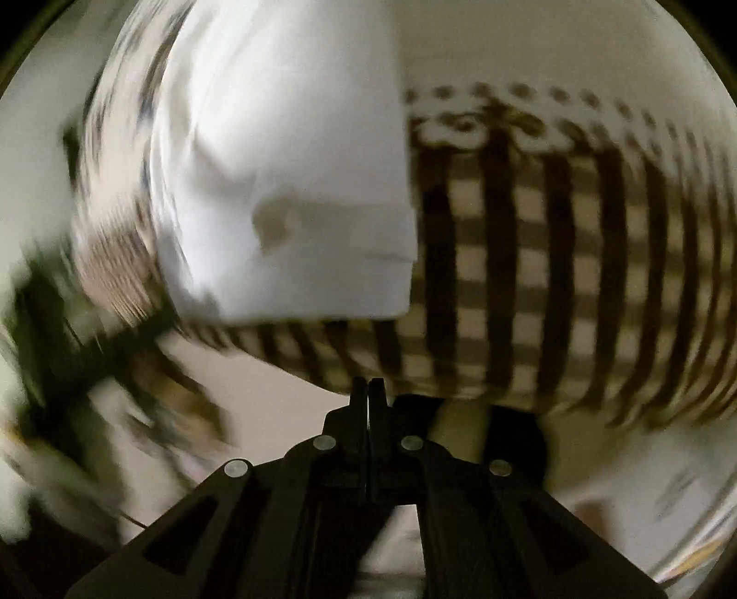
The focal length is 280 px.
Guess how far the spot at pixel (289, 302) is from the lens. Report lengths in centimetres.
around 17.3 cm
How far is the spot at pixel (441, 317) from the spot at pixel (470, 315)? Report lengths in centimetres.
around 1.5 cm
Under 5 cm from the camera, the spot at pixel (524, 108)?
no
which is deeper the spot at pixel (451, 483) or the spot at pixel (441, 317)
the spot at pixel (441, 317)
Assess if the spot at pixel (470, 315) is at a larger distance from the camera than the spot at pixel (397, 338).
no
